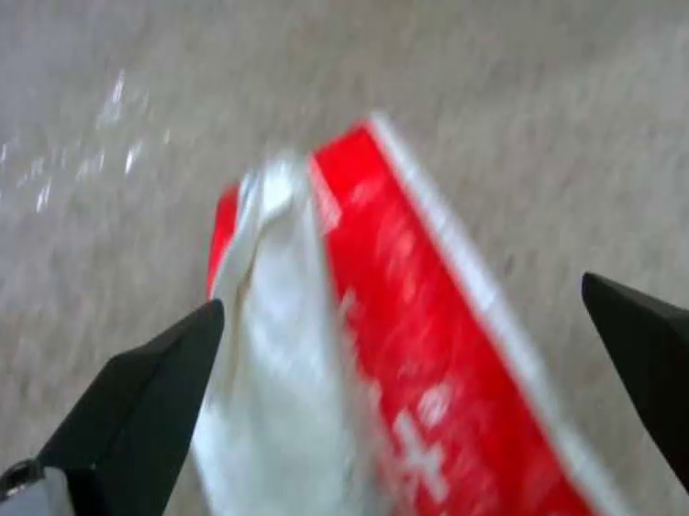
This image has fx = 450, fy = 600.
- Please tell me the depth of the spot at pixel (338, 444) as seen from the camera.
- 12.3 cm.
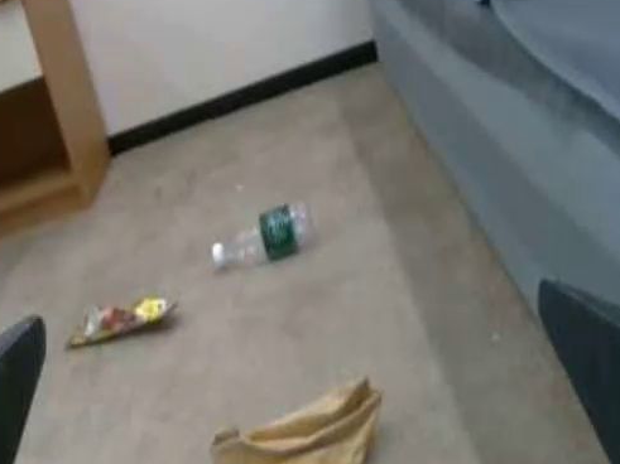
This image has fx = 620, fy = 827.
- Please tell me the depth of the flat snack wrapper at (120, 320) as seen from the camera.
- 102.8 cm.
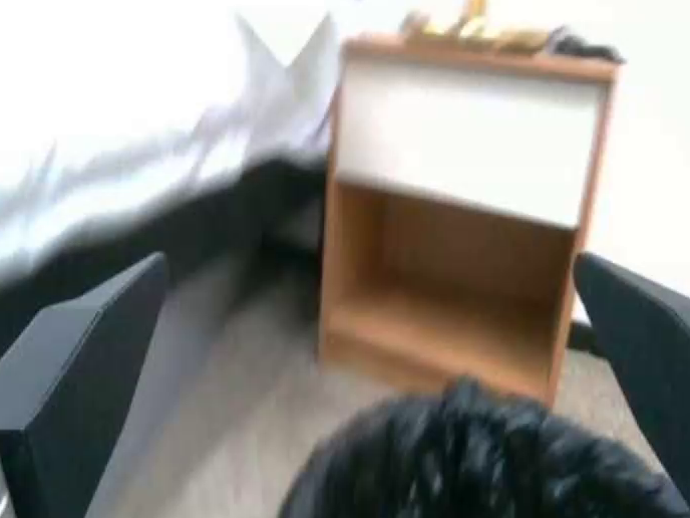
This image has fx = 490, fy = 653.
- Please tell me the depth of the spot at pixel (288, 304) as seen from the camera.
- 106.3 cm.
